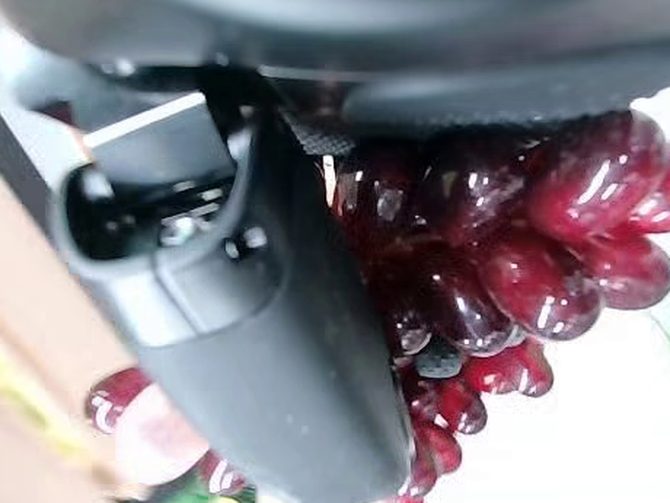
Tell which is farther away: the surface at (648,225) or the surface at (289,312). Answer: the surface at (648,225)
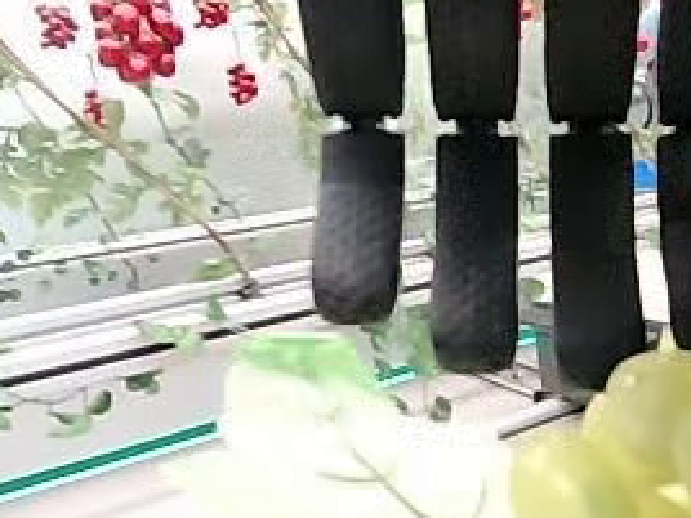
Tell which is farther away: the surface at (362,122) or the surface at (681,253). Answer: the surface at (362,122)
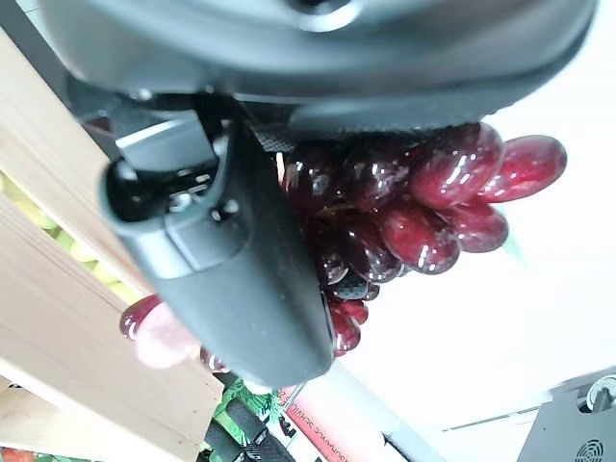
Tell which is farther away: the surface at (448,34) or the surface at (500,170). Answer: the surface at (500,170)
